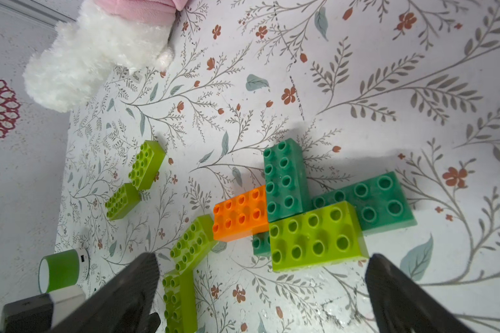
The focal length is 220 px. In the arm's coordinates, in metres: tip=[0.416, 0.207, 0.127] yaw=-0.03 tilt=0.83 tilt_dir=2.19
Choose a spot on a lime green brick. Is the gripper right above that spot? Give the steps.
Lime green brick: pixel (317, 237)
Where the gripper would land: (313, 238)
Offset right in the picture ≈ 0.002 m
Offset up in the picture ≈ 0.000 m
Picture right, in the arm's axes = (cos(yaw), sin(yaw)) = (cos(-0.03), sin(-0.03)) = (1.000, -0.030)
Picture up, in the arm's axes = (-sin(yaw), cos(yaw)) = (0.030, 1.000)
Move = offset right × picture right + offset up × picture up = 0.002 × (1.000, -0.030) + 0.000 × (0.030, 1.000) = (0.002, 0.000) m
New position = tip + move = (0.416, 0.207) + (0.002, 0.000) = (0.418, 0.207) m
Length of the move = √(0.002² + 0.000²) = 0.002 m
Lined up (within 0.02 m)? 0.002 < 0.02, so yes
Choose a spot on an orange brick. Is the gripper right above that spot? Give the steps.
Orange brick: pixel (239, 213)
Where the gripper would land: (313, 238)
Offset right in the picture ≈ -0.074 m
Offset up in the picture ≈ 0.009 m
Picture right, in the arm's axes = (cos(yaw), sin(yaw)) = (cos(-0.03), sin(-0.03)) = (1.000, -0.030)
Picture up, in the arm's axes = (-sin(yaw), cos(yaw)) = (0.030, 1.000)
Move = offset right × picture right + offset up × picture up = -0.074 × (1.000, -0.030) + 0.009 × (0.030, 1.000) = (-0.074, 0.011) m
New position = tip + move = (0.416, 0.207) + (-0.074, 0.011) = (0.342, 0.218) m
Length of the move = √((-0.074)² + 0.011²) = 0.075 m
Lined up (within 0.02 m)? 0.075 ≥ 0.02, so no
